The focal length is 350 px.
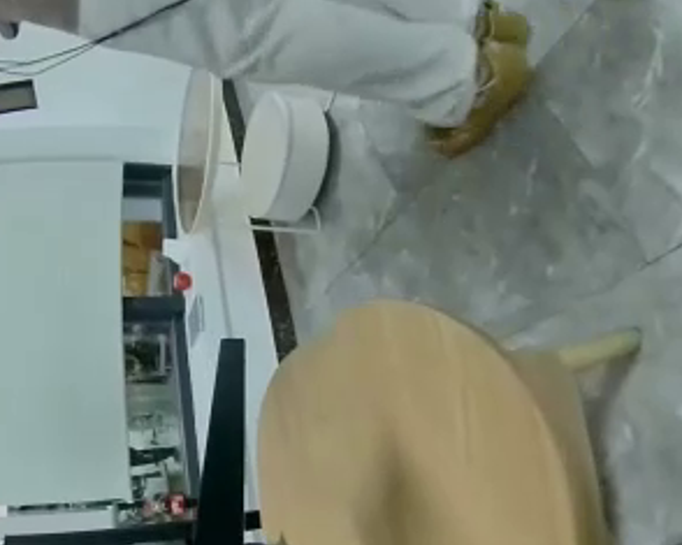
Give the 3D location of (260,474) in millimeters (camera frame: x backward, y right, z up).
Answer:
(-491, -115, -320)

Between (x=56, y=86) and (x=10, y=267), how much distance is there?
1139 millimetres

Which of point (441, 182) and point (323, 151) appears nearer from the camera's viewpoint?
point (441, 182)

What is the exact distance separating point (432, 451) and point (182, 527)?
0.687 m

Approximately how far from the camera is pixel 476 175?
0.803m

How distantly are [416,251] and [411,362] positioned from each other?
2.214 ft

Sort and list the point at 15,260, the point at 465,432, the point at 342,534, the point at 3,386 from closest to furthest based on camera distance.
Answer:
1. the point at 465,432
2. the point at 342,534
3. the point at 3,386
4. the point at 15,260

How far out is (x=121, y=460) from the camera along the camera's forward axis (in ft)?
3.083

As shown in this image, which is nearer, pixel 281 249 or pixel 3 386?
pixel 3 386

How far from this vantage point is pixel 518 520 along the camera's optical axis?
17.6 centimetres

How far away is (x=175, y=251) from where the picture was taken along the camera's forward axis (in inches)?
54.42

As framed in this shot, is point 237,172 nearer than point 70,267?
No

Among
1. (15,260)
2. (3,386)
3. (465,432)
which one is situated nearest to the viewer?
(465,432)

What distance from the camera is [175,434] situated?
1.220m

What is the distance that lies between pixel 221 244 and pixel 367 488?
1284 millimetres

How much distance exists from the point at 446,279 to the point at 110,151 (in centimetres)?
176.2

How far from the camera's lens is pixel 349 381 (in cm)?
33.6

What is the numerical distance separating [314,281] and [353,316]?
970 millimetres

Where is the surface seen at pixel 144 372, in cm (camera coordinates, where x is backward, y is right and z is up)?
(-129.2, -82.1, -39.7)

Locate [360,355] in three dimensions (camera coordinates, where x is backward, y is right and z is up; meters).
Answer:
(-0.328, 0.020, -0.075)

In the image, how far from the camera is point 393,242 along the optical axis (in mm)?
998

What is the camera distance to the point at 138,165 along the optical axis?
70.12 inches

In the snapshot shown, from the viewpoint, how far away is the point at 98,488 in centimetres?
84.2
